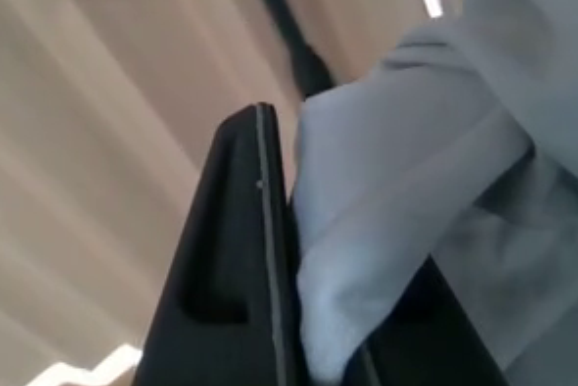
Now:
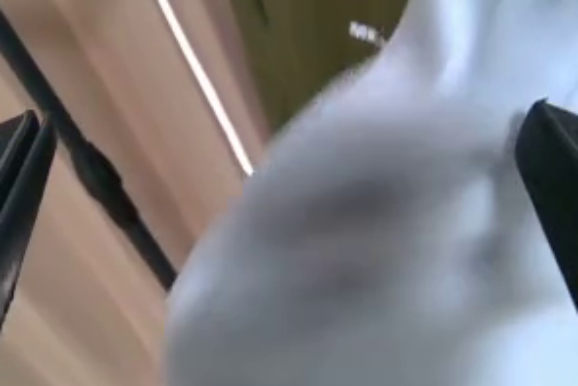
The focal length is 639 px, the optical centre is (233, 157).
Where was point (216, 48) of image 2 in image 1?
out of view
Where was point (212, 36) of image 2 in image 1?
out of view
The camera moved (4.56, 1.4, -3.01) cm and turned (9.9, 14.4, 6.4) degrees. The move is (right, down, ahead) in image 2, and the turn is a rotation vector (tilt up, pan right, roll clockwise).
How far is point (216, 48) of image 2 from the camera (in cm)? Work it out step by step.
Match in image 1: out of view, so can't triangulate
Depth by eye ≈ 78.7 cm
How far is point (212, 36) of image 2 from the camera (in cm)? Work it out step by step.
Match in image 1: out of view, so can't triangulate
Depth by eye ≈ 77.4 cm
